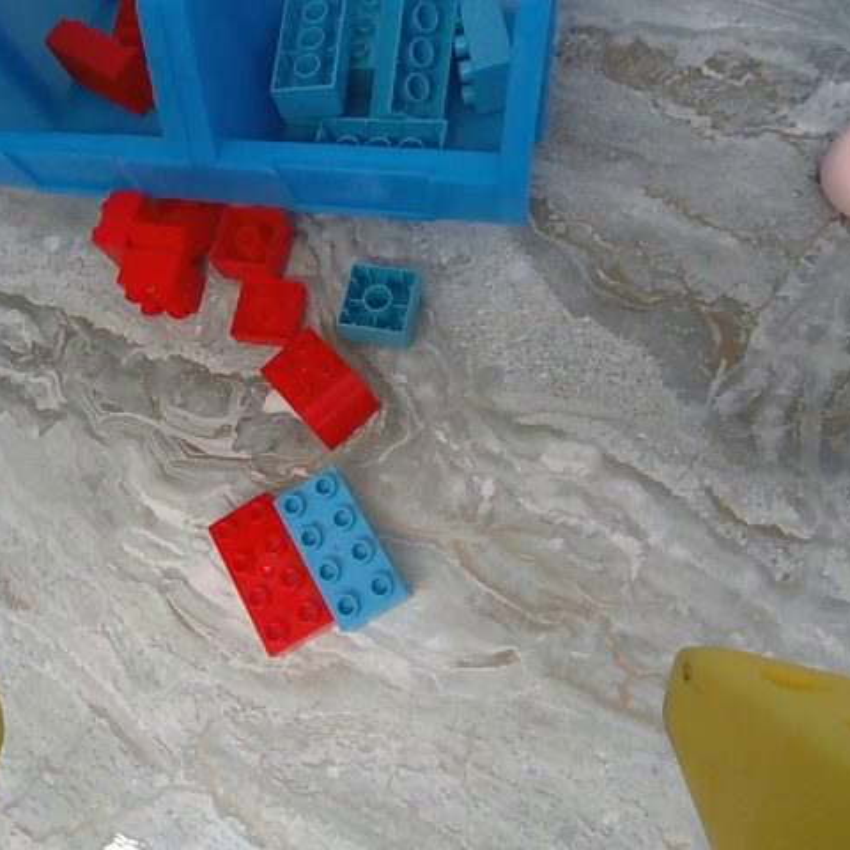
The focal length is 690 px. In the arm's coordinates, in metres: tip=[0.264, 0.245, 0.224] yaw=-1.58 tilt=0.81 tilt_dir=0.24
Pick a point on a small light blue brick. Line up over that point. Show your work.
Small light blue brick: at (355, 576)
Where the gripper would land: (464, 670)
Gap right in the picture ≈ -0.039 m
Gap up in the picture ≈ 0.039 m
Picture right, in the arm's axes = (cos(yaw), sin(yaw)) = (cos(-1.58), sin(-1.58)) = (-0.009, -1.000)
Picture up, in the arm's axes = (-sin(yaw), cos(yaw)) = (1.000, -0.009)
Move = gap right * picture right + gap up * picture up = -0.039 * (-0.009, -1.000) + 0.039 * (1.000, -0.009) = (0.039, 0.039) m
Target = tip + move = (0.264, 0.245) + (0.039, 0.039) = (0.303, 0.284) m
Length of the move = sqrt(0.039^2 + 0.039^2) = 0.055 m
Lined up before moving (within 0.02 m)? 0.055 >= 0.02, so no
